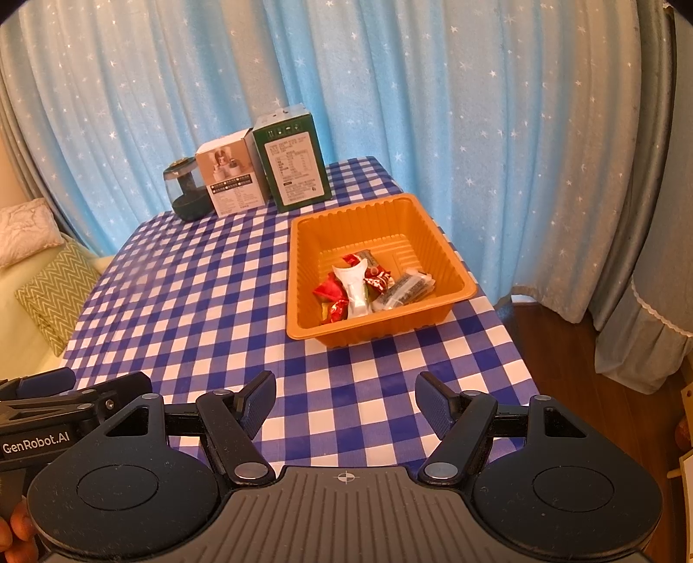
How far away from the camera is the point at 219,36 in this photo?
27.73 inches

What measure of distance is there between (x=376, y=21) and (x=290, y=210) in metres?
0.618

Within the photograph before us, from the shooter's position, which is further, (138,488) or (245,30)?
(245,30)

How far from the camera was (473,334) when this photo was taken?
37.4cm

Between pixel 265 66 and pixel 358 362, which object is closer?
pixel 358 362

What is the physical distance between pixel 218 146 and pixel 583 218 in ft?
3.888

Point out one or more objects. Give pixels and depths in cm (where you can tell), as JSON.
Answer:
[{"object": "orange ribbed plastic tray", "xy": [438, 247], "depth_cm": 41.9}, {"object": "clear-wrapped dark bar", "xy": [405, 289]}, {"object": "white packet", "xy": [356, 286], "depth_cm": 43.0}]

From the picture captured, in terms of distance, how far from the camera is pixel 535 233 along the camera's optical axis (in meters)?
1.068

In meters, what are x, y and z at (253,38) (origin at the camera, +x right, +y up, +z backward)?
(-0.244, 0.695, -0.629)

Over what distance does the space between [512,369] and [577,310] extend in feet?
3.724

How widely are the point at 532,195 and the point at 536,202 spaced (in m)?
0.038

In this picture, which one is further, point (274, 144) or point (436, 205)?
point (436, 205)

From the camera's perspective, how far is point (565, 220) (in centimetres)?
98.0

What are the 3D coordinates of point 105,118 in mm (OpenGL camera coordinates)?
(-919, 694, -838)

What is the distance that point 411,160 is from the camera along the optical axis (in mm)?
950

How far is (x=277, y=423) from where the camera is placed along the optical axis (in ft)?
1.116

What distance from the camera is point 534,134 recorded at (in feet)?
2.577

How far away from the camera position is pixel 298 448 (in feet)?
1.035
